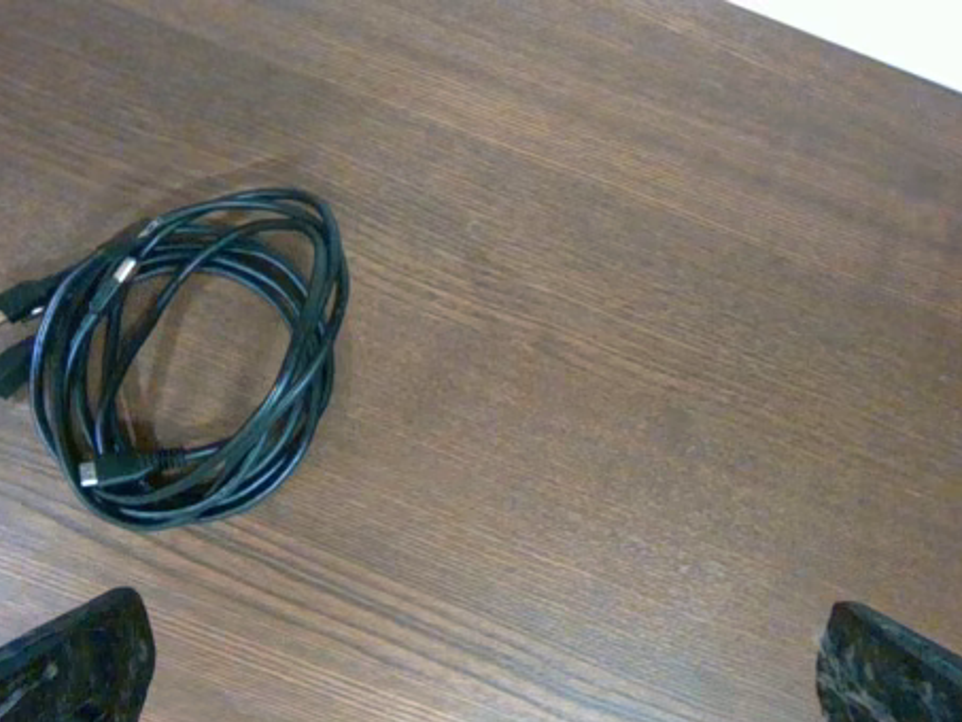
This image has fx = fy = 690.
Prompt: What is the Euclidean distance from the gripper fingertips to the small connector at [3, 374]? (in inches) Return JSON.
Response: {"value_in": 13.1}

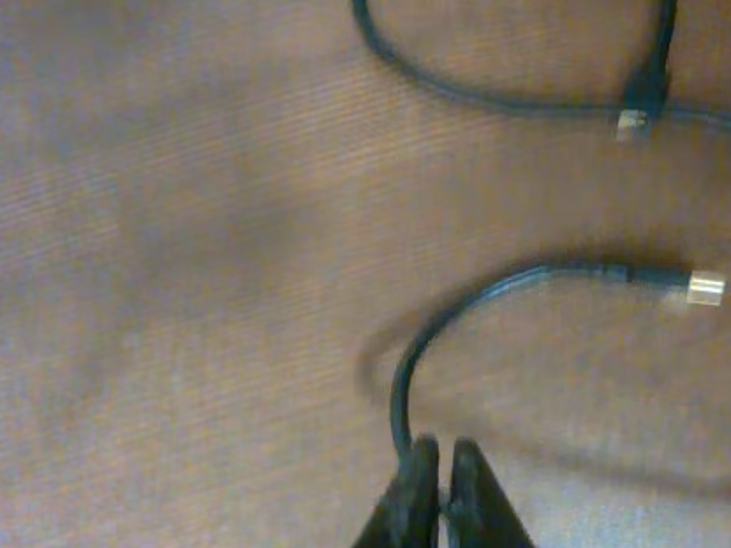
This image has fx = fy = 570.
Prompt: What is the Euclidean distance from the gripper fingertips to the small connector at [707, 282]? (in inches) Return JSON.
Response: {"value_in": 6.2}

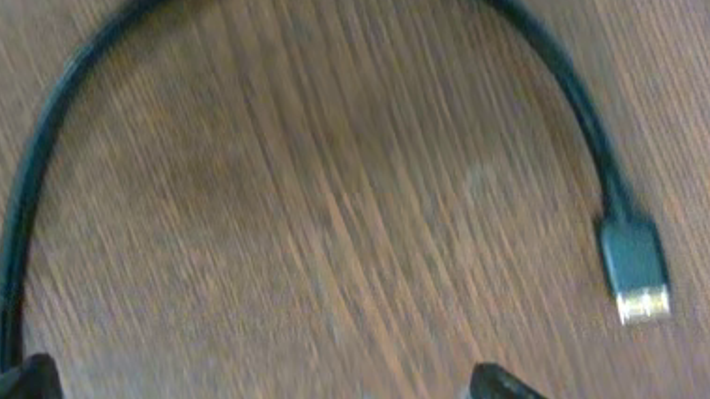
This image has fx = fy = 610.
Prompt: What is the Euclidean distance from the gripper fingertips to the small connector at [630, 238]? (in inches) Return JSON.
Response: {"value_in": 5.1}

